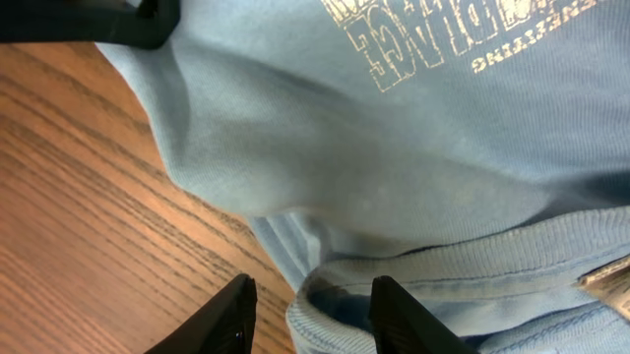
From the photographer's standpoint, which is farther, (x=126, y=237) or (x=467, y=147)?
(x=126, y=237)

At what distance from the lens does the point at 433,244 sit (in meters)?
0.11

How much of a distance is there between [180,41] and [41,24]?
4.8cm

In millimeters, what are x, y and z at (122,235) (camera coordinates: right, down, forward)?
(-94, 30, 157)

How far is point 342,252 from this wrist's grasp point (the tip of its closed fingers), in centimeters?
3.1

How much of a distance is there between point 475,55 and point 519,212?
53mm

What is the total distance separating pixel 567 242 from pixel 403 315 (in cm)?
6.9

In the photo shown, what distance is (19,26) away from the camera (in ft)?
0.20

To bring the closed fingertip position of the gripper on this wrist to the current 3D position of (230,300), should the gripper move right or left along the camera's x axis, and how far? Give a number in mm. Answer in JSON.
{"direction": "left", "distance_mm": 19}

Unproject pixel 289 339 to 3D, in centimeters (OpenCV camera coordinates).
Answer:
(-1.1, 8.4, 16.2)

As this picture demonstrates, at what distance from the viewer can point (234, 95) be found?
0.335 ft

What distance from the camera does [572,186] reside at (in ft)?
0.34

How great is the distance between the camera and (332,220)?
116mm

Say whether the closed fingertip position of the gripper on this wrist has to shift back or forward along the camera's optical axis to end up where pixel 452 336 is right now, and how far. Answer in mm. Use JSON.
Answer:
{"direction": "back", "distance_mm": 36}

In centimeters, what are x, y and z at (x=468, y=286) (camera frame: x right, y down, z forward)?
(5.4, 3.9, 11.0)

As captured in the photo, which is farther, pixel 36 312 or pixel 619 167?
pixel 36 312

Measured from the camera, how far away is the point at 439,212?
10.9 cm

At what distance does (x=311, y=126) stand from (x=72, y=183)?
0.417 ft

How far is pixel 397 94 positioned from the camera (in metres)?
0.10

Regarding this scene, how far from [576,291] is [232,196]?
11.7cm

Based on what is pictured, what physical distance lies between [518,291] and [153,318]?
169 mm

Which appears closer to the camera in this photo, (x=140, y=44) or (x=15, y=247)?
(x=140, y=44)

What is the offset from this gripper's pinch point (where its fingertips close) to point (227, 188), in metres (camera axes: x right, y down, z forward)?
(-0.025, -0.031, 0.002)

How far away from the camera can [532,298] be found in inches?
4.24

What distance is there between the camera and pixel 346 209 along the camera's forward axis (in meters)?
0.11
